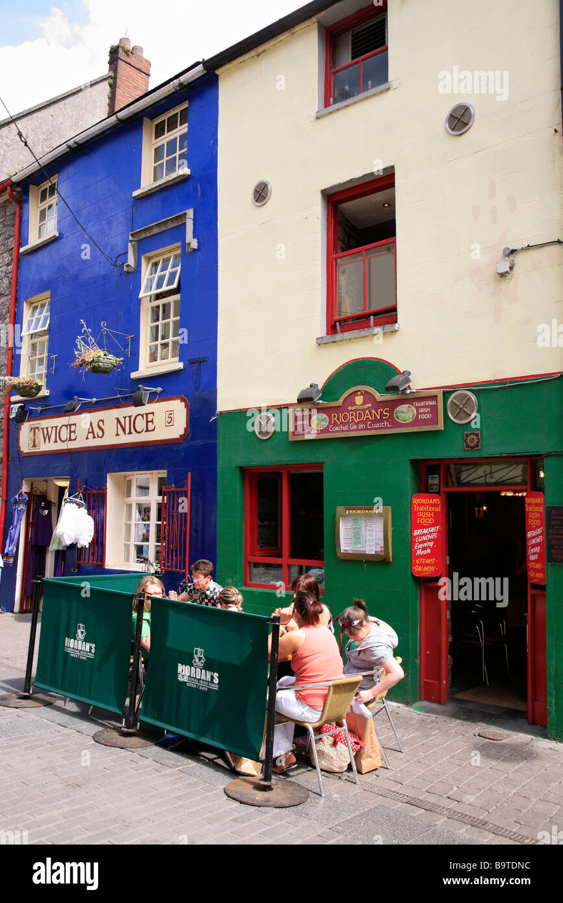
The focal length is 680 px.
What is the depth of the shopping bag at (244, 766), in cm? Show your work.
Edge pixels: (227, 756), (261, 767)
Actual size ~ 28.7 cm
Apparent size = sqrt((261 - 227)**2 + (767 - 756)**2) = 36 px
Depth = focal length * actual size / apparent size = 680 * 28.7 / 36 = 542.1 cm
